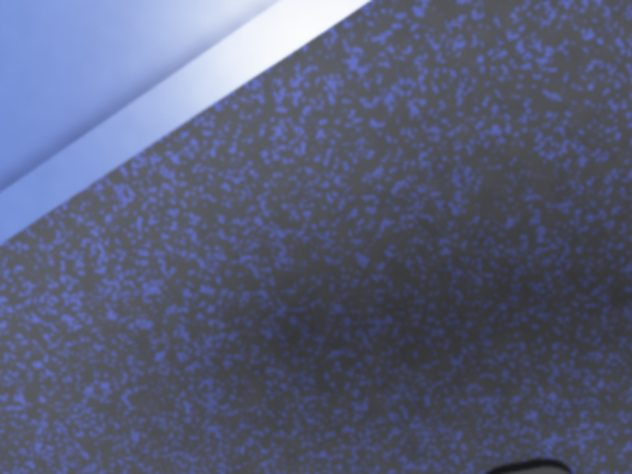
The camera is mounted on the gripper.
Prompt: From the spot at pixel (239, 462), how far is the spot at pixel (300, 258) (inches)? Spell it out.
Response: two inches

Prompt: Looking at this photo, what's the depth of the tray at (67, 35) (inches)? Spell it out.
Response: five inches

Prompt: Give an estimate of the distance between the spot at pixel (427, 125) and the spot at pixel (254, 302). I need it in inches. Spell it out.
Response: two inches

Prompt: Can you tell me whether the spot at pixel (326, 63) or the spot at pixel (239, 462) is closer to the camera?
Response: the spot at pixel (326, 63)

